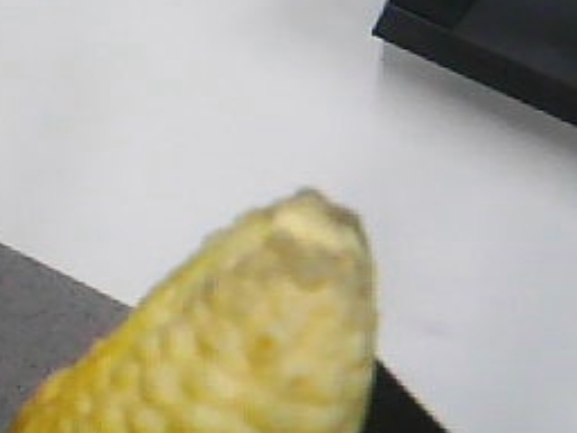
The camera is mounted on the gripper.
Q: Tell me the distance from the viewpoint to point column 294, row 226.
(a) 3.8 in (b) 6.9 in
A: (a)
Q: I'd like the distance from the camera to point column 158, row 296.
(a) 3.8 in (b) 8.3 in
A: (a)
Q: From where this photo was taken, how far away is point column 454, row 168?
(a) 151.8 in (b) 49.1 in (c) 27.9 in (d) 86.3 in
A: (c)
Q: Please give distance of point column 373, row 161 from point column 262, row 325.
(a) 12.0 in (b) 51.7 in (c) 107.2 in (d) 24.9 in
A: (d)
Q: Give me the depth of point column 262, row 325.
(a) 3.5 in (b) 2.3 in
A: (a)
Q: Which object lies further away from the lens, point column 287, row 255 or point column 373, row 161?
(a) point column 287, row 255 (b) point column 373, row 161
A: (b)
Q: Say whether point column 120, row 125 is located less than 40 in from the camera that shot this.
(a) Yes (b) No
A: (a)
